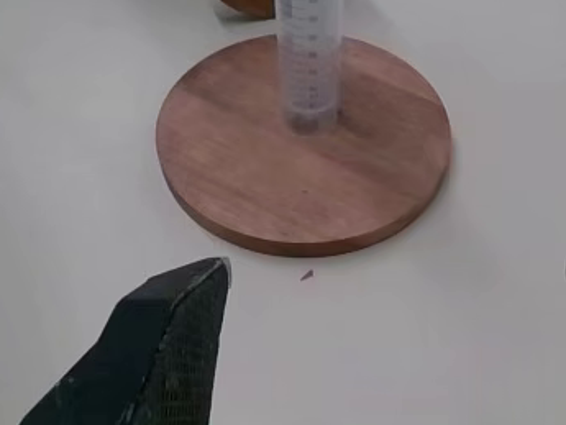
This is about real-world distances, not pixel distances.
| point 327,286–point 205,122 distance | 10.2 centimetres. |
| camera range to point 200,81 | 32.8 centimetres. |
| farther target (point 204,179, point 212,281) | Point 204,179. |
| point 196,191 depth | 28.7 centimetres. |
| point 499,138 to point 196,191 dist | 15.1 centimetres. |
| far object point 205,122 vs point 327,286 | Point 205,122. |
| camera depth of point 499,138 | 31.6 centimetres. |
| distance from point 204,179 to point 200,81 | 6.3 centimetres. |
